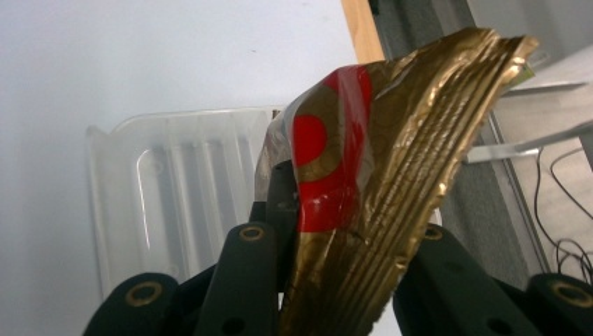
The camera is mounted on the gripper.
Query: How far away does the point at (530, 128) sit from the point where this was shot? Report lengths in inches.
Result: 58 in.
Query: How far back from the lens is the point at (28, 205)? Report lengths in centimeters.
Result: 23 cm.
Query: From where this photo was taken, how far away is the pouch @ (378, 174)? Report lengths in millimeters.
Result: 63 mm.
